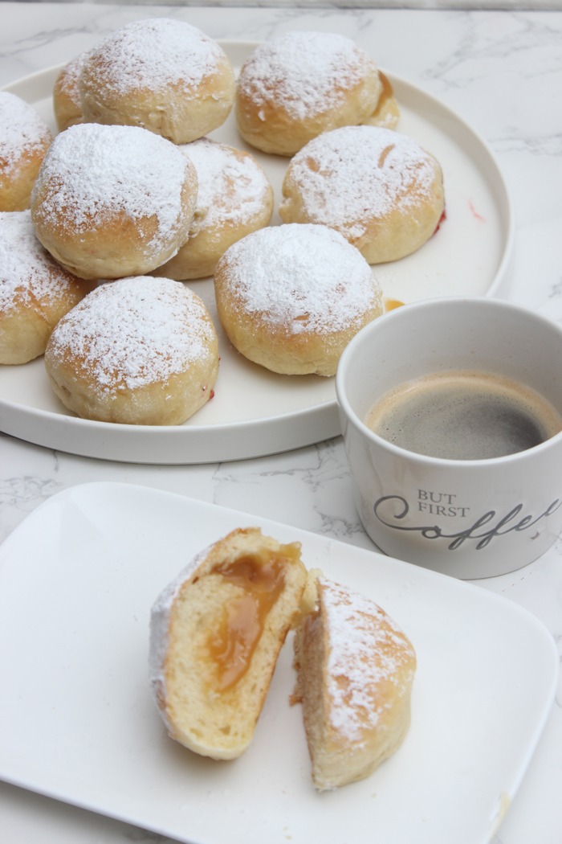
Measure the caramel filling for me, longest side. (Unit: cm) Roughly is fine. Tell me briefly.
I'd put the caramel filling at 5 cm.

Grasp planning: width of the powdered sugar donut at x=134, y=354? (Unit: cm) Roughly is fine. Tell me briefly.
I'd put it at 7 cm.

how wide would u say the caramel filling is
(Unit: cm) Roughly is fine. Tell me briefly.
Something like 2 cm.

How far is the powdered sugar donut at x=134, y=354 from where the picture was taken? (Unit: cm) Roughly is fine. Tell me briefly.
It's 53 cm away.

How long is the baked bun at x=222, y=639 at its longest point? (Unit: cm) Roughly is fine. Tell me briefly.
I'd put the baked bun at x=222, y=639 at 7 cm.

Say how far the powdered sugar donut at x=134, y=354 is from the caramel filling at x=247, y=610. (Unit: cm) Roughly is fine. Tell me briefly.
Estimated: 13 cm.

